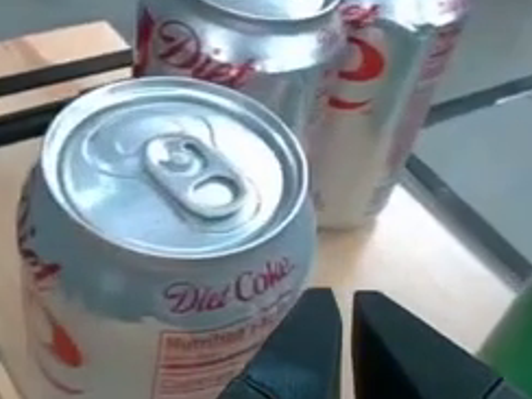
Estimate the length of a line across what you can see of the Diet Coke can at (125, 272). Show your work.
Real span: about 5.8 cm
Opposite edges: (22, 265), (307, 286)
Span in the image = sqrt((307 - 22)^2 + (286 - 265)^2) = 286 px
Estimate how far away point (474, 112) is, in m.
2.16
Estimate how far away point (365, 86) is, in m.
0.25
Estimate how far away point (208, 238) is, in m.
0.14
